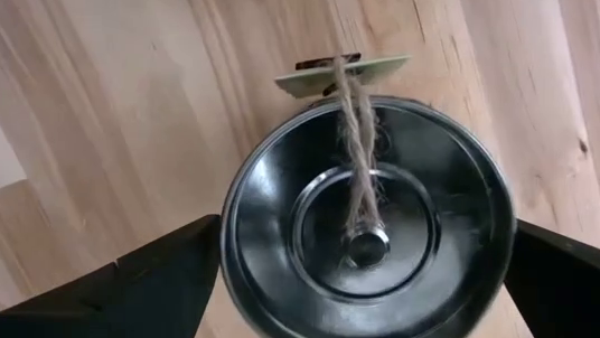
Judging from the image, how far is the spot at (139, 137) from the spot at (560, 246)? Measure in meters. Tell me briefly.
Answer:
The distance of the spot at (139, 137) from the spot at (560, 246) is about 0.174 m.
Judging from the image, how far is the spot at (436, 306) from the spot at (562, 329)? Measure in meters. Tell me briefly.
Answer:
The distance of the spot at (436, 306) from the spot at (562, 329) is about 0.029 m.
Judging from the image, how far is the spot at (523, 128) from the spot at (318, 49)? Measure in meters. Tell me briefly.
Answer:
The distance of the spot at (523, 128) from the spot at (318, 49) is about 0.107 m.
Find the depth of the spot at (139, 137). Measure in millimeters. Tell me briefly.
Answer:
The camera sees the spot at (139, 137) at a depth of 181 mm.
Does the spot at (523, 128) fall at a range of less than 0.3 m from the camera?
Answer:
yep
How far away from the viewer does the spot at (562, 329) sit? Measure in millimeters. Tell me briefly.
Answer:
The distance from the camera to the spot at (562, 329) is 75 mm.
